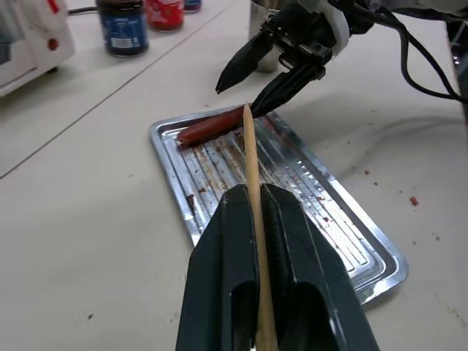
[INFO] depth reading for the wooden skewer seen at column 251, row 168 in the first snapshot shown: 107 millimeters
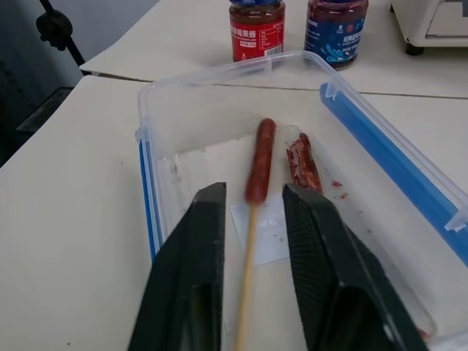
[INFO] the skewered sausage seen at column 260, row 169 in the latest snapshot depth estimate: 216 millimeters
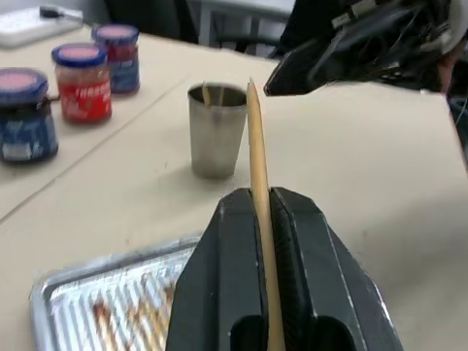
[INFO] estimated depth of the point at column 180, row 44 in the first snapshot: 430 millimeters
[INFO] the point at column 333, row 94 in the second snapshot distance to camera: 216 millimeters
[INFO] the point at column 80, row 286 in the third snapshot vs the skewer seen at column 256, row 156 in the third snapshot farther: the point at column 80, row 286 in the third snapshot
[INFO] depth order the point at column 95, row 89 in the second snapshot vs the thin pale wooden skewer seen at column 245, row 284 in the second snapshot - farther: the point at column 95, row 89 in the second snapshot
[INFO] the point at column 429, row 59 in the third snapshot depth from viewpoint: 224 millimeters
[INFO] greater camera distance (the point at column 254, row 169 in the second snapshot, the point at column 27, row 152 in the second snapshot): the point at column 27, row 152 in the second snapshot
